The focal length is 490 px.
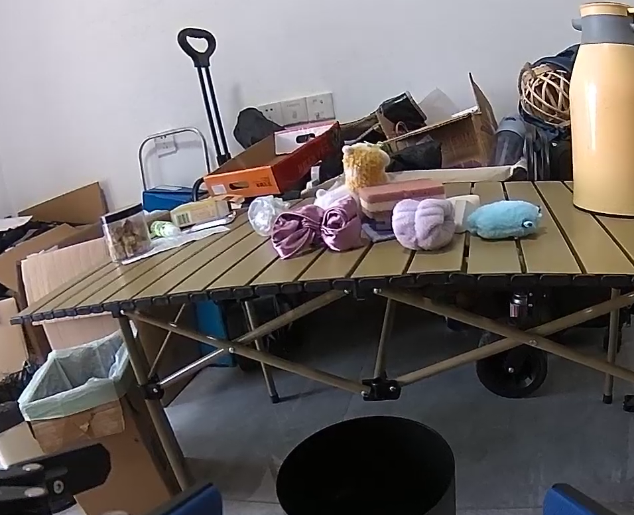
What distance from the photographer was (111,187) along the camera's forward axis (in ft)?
6.141

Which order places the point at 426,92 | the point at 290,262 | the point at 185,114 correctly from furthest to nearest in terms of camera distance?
the point at 185,114
the point at 426,92
the point at 290,262

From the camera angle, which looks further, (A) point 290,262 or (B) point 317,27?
(B) point 317,27

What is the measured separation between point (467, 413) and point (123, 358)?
28.73 inches

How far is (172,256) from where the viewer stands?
0.804 m

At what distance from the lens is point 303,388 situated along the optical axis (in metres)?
1.262

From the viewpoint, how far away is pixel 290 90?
158.1 cm

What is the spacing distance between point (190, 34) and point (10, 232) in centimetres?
107.8

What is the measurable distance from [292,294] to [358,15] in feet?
3.033

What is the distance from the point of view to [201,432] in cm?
116.1

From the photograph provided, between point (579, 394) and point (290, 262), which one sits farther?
point (579, 394)

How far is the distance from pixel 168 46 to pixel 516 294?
4.764 ft

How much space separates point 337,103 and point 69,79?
45.65 inches

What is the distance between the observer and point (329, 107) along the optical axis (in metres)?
1.561

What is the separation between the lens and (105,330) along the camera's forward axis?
1.251 m

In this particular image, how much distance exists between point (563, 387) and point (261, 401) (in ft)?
2.503

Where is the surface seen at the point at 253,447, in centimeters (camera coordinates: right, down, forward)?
(-15.2, 42.5, 105.8)

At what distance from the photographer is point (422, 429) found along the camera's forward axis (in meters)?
0.585

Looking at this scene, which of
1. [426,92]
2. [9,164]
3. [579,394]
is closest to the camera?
[579,394]

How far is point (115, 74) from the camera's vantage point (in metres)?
1.736

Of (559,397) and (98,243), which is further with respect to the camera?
(98,243)

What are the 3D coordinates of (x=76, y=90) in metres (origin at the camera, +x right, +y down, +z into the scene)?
(-1.000, -0.738, 1.801)

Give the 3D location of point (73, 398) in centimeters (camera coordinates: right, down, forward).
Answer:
(-42.9, 21.7, 75.4)
